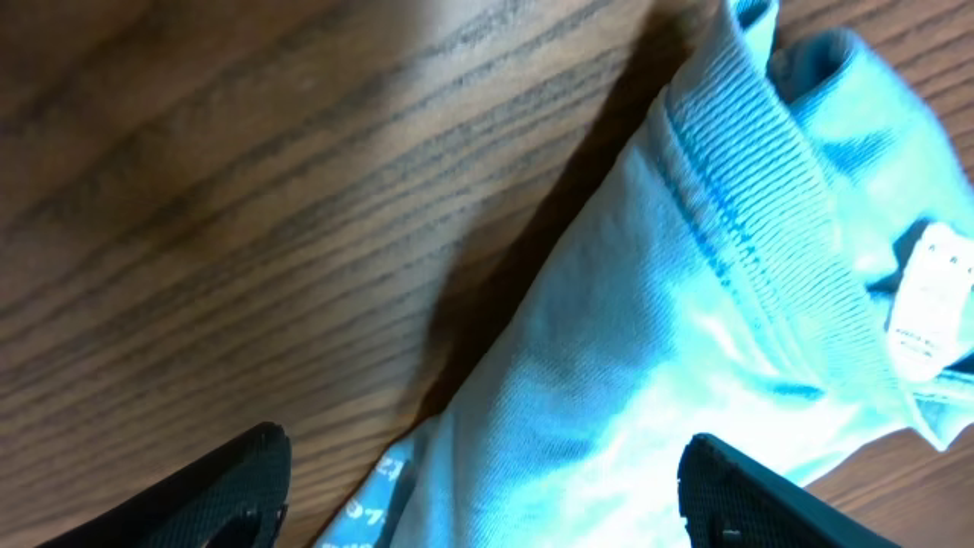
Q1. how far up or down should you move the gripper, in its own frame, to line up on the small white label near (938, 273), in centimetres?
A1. 2.2 cm up

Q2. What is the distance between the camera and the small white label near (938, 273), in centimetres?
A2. approx. 11.5 cm

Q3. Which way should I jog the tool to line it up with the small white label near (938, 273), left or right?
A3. right

